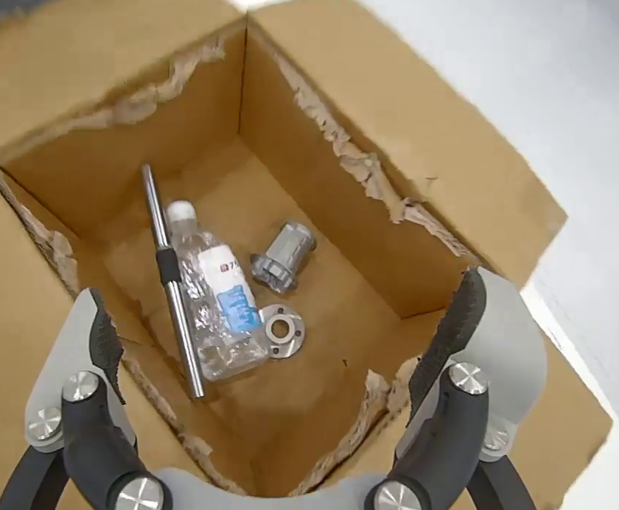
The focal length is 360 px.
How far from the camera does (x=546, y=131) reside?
1.439 metres

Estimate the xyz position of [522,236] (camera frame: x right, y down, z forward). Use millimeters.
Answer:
(161, -13, 279)

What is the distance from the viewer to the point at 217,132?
369 mm

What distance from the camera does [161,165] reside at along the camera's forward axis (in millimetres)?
345

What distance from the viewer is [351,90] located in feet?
0.936

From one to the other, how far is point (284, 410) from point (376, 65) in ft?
1.071

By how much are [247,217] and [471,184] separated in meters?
0.225

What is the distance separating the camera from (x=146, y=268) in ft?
1.151

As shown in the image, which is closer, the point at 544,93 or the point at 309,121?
the point at 309,121

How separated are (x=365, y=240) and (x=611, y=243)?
146.2 cm

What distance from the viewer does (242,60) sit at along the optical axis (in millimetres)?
315

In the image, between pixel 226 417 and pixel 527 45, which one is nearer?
pixel 226 417

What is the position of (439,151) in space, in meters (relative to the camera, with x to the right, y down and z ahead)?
(0.098, -0.080, 0.286)

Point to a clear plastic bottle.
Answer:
(214, 299)

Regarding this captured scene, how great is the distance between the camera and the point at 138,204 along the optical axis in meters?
0.358

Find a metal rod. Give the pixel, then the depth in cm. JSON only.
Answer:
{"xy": [172, 276], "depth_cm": 30.0}

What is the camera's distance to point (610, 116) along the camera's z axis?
5.109 ft

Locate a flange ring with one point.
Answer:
(282, 330)

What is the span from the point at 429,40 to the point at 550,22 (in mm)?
721

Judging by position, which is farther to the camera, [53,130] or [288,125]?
[288,125]
